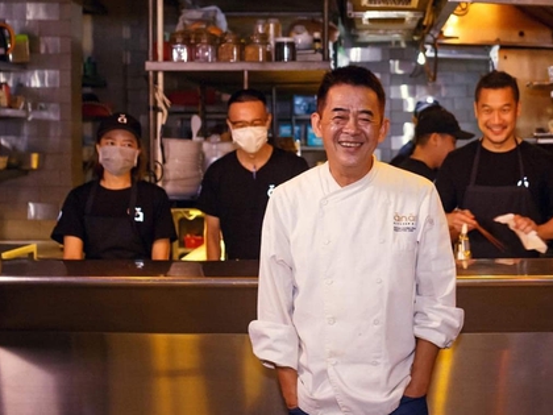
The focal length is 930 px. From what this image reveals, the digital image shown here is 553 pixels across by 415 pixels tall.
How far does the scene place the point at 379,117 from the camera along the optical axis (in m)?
2.09

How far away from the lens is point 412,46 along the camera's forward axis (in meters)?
8.73

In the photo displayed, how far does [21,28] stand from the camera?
281 inches

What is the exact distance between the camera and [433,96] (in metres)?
8.72

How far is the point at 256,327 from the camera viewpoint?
7.07 ft

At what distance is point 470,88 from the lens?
339 inches

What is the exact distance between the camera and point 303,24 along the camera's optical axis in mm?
5608

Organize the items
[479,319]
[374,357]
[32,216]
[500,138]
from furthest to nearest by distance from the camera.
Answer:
[32,216], [500,138], [479,319], [374,357]

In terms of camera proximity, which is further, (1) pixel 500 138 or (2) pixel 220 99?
(2) pixel 220 99

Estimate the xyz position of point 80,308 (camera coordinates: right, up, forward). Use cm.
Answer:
(-58, -30, 282)

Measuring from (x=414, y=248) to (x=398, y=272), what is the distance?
0.23 feet

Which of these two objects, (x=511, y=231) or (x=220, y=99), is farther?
(x=220, y=99)

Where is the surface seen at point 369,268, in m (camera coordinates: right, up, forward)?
(0.21, -0.14, 2.06)

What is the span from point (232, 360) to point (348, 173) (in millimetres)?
925

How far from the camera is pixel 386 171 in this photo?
215 centimetres

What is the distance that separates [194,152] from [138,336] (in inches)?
85.1

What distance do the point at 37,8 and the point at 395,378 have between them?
18.9 ft

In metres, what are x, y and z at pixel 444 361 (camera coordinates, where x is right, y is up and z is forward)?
(0.50, -0.46, 2.77)

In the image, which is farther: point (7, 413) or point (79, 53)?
point (79, 53)

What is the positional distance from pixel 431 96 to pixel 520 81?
202 centimetres

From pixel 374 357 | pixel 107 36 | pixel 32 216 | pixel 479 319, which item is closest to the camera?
pixel 374 357

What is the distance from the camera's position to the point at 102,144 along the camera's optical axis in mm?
3653

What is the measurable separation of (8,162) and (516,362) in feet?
16.0
